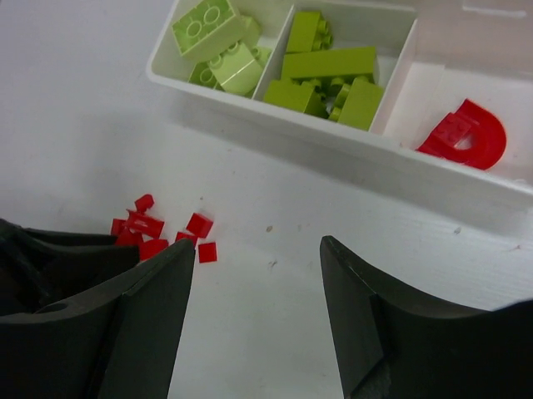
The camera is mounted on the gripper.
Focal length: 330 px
A string stretched from the white tray @ (446, 51) to the red lego @ (201, 224) would measure 217 millimeters.
The width of the red lego @ (201, 224) is 18 millimeters.
As for the white tray and the red lego @ (201, 224), the farther away is the red lego.
